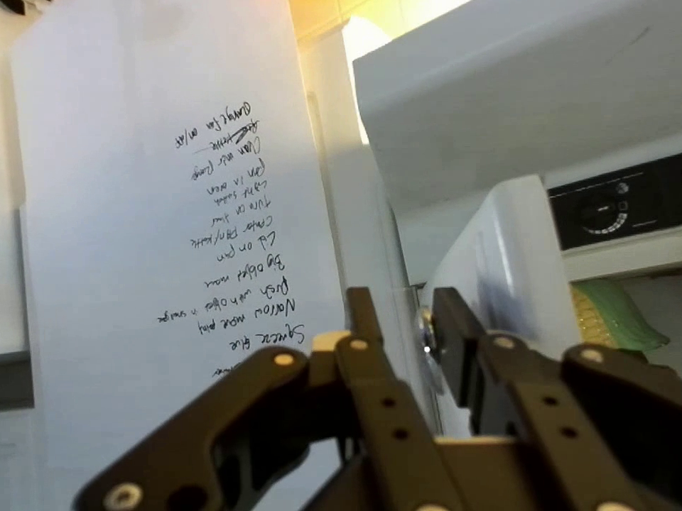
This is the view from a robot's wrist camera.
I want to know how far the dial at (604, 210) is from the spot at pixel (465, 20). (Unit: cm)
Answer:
18.4 cm
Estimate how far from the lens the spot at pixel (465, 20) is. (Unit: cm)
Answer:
33.0 cm
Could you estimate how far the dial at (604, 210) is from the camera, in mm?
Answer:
410 mm
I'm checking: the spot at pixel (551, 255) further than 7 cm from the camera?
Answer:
Yes
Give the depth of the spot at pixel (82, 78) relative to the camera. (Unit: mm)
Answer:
800 mm
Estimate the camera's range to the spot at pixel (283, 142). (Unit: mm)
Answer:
590 mm
